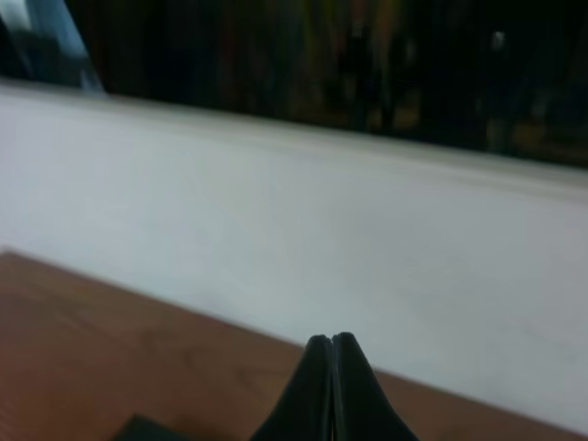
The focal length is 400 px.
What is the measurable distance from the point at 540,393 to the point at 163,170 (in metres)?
0.749

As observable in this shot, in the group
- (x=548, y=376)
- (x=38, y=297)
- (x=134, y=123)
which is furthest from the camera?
(x=38, y=297)

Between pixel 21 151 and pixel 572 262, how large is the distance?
107.6 cm

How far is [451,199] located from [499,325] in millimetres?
214

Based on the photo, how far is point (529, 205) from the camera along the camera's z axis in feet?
1.687

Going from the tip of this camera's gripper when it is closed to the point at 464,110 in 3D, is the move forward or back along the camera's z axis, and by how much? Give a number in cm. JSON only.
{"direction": "forward", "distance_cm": 45.7}

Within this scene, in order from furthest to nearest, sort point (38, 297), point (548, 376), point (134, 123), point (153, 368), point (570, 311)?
point (38, 297)
point (134, 123)
point (153, 368)
point (548, 376)
point (570, 311)

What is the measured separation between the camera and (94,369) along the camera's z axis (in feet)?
2.250

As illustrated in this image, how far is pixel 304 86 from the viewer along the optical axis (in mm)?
643

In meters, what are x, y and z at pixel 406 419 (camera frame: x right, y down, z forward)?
(0.173, 0.306, 0.597)

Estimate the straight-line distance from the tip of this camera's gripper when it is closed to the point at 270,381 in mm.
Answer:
620

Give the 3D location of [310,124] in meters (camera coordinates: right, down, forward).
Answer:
(0.029, -0.160, 0.659)

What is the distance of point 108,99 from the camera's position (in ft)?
2.585

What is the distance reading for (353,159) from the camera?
0.600 meters

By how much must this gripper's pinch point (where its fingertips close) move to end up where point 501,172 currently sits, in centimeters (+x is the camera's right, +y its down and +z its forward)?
(27.6, -10.1, 42.5)

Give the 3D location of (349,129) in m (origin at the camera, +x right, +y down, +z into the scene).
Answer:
(0.091, -0.147, 0.634)

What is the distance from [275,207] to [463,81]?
0.354 m

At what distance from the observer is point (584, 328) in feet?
1.754

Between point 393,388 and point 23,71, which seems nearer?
point 393,388

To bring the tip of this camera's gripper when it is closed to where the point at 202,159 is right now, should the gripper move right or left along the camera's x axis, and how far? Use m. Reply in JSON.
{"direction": "left", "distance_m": 0.167}

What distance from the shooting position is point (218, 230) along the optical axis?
75.7 centimetres

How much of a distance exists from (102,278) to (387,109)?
0.730 metres

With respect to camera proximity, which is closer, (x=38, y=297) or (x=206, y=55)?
(x=206, y=55)

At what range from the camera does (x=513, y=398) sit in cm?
61.4

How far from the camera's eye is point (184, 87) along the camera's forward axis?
0.741 m

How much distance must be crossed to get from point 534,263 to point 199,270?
59.8 centimetres

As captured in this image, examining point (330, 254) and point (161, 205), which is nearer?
point (330, 254)
